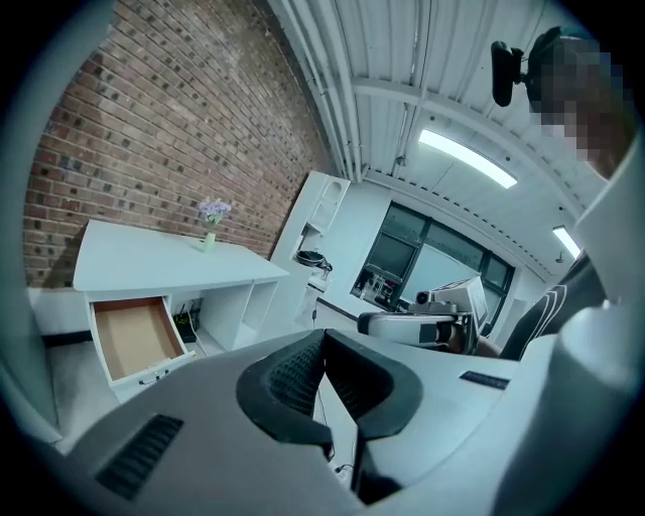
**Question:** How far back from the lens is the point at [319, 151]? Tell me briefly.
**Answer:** Around 2.0 m.

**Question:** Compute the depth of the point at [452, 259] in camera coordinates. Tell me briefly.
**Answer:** 2.8 m from the camera.

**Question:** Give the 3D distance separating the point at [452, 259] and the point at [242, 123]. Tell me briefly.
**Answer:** About 4.1 m apart.

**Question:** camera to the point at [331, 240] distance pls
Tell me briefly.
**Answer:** 3.1 m.

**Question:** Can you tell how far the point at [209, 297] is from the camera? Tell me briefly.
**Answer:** The point at [209, 297] sits about 1.1 m away.

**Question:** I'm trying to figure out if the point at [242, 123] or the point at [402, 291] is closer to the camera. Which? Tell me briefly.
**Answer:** It's the point at [242, 123].

